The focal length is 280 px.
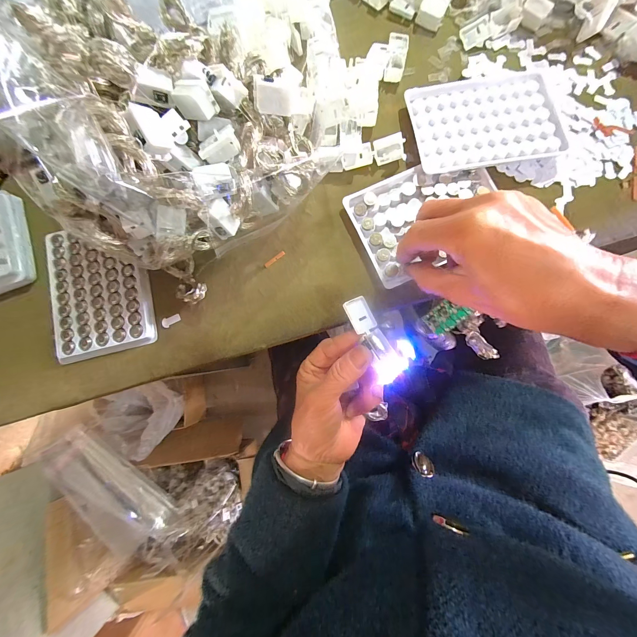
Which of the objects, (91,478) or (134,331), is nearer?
(134,331)

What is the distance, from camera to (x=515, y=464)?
309mm

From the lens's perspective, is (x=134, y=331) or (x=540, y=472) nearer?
(x=134, y=331)

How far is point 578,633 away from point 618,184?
33.3 cm

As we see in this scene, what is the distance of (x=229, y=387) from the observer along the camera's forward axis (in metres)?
0.94

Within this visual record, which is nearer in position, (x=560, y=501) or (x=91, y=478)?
(x=560, y=501)

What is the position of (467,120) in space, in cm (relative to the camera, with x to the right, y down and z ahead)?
(13.8, -18.3, 25.8)

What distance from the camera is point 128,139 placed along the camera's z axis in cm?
15.9

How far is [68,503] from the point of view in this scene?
709 mm

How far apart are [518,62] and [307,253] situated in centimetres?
28.7

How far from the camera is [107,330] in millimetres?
258

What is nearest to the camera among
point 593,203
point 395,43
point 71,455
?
point 593,203

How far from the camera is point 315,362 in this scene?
10.03 inches

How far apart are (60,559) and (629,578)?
107.0 cm

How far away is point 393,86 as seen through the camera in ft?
0.92

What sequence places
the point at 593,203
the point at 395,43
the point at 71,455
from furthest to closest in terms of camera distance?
the point at 71,455 > the point at 395,43 > the point at 593,203

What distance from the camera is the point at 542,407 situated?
1.160ft

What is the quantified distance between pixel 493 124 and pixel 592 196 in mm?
111

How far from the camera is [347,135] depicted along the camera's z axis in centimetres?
26.4

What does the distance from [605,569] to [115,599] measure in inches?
45.66

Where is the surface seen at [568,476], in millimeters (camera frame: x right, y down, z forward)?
(273, 172, 304)

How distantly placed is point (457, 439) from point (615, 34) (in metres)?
0.44

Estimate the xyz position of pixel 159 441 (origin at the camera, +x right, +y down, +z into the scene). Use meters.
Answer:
(-0.435, 0.337, 0.765)
